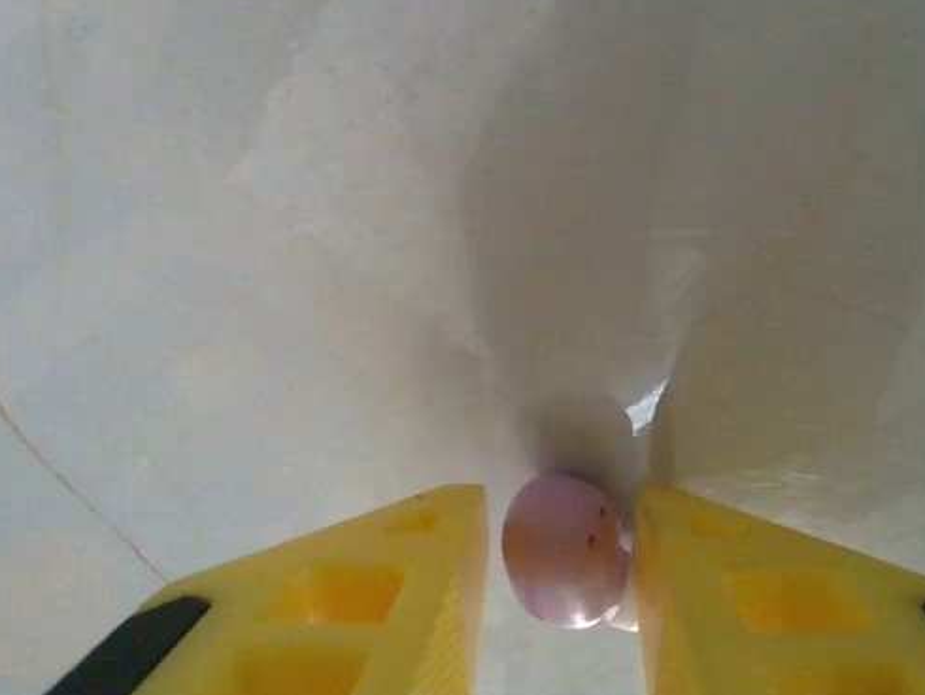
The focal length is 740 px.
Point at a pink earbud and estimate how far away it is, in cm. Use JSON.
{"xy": [565, 550], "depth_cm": 9.0}
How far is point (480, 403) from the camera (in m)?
0.097
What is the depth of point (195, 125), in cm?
8.3
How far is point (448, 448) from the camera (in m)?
0.104
